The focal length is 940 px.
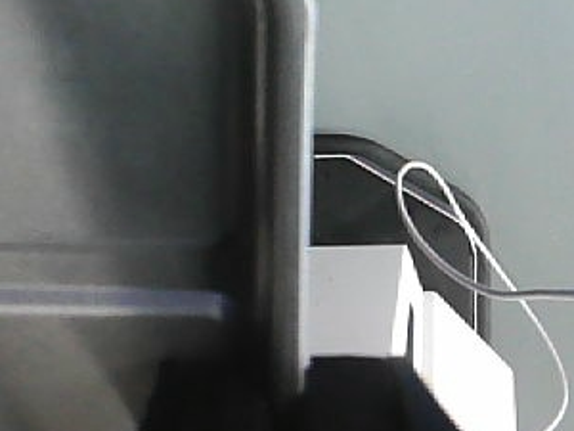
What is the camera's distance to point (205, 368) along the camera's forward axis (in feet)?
0.38

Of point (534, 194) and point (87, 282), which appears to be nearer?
point (87, 282)

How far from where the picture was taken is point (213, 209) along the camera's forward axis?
0.12 m

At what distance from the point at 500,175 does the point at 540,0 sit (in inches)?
7.47

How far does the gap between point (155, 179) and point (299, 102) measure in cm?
2.0

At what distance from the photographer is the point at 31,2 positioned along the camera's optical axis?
0.362ft

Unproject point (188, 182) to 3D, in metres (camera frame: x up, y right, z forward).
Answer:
(0.004, -0.012, 0.116)

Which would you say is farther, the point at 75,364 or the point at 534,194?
the point at 534,194

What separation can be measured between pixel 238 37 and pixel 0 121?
0.03m

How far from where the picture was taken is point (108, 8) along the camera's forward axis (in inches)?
4.34

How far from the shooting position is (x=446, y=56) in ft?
3.26

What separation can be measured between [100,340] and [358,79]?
2.902 feet

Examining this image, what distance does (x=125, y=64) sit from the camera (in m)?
0.11

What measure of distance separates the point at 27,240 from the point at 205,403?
0.03 meters

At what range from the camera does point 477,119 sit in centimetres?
102.5

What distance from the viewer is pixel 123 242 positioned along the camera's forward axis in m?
0.12

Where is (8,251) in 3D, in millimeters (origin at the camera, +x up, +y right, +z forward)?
(-5, -35, 120)

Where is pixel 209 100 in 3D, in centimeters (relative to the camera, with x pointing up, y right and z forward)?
(1.4, -0.9, 11.4)

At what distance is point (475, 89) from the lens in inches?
39.83

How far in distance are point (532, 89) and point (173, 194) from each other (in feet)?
3.09
